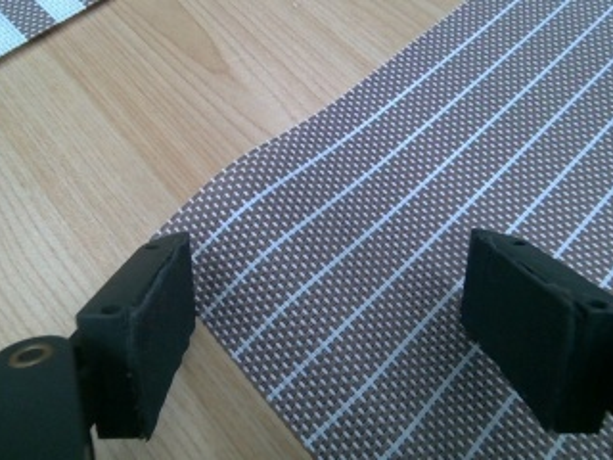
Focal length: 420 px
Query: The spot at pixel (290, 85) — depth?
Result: 13.9 cm
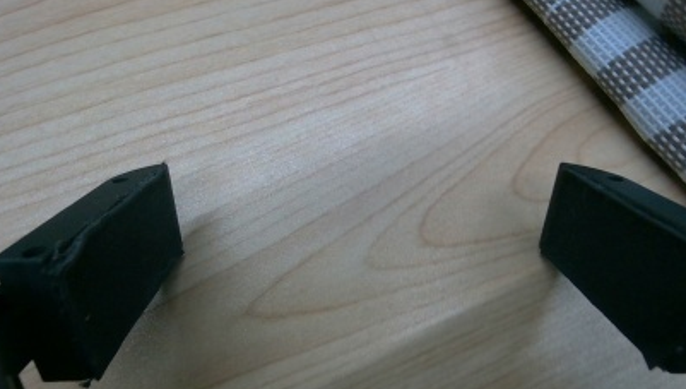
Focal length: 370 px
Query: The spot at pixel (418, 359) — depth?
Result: 9.3 cm
